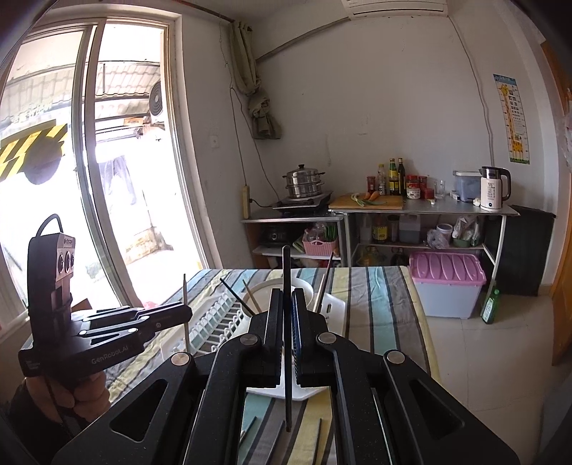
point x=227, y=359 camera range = 0.07 meters
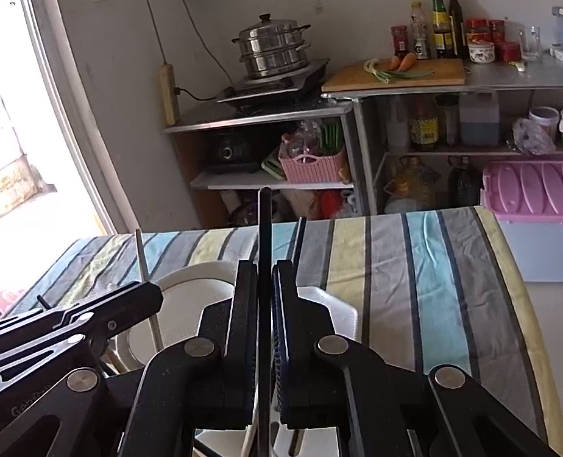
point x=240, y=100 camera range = 1.20 meters
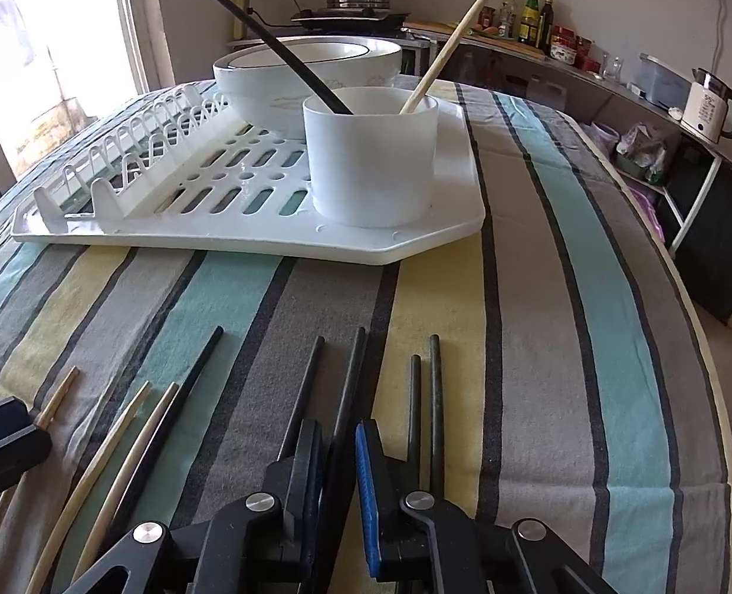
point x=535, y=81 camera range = 1.09 meters
